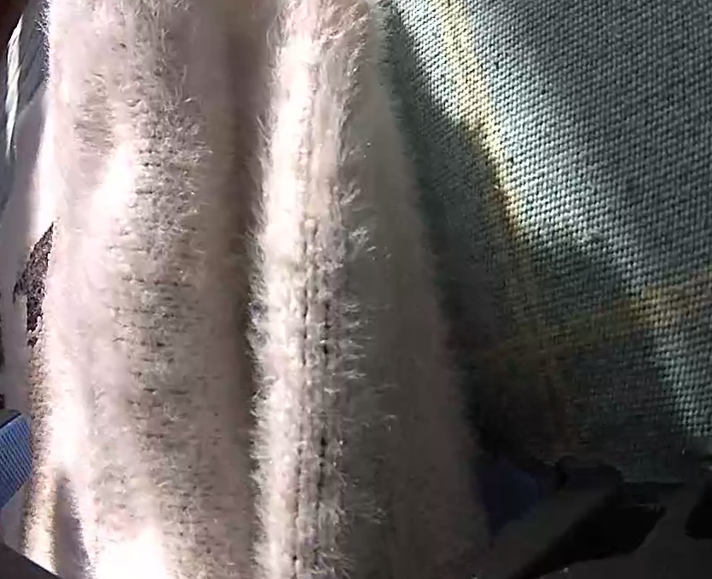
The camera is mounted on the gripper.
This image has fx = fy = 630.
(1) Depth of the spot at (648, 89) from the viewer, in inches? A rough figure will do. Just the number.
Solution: 4
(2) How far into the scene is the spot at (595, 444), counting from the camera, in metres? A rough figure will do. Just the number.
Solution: 0.11
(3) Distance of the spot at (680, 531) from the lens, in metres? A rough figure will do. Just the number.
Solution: 0.07
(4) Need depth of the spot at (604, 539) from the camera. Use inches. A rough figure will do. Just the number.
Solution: 3
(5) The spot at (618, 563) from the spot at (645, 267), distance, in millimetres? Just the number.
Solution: 58
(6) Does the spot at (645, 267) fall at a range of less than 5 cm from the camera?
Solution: Nope.
